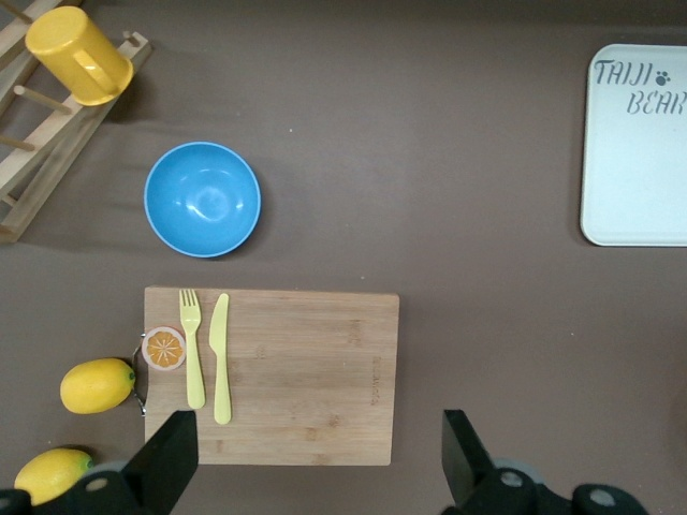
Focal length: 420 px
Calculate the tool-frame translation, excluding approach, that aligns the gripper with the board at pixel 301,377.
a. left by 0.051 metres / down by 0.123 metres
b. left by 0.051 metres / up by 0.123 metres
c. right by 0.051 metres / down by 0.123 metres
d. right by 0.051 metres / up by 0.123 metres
a.

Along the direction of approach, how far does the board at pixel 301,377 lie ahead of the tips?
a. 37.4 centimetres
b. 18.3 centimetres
a.

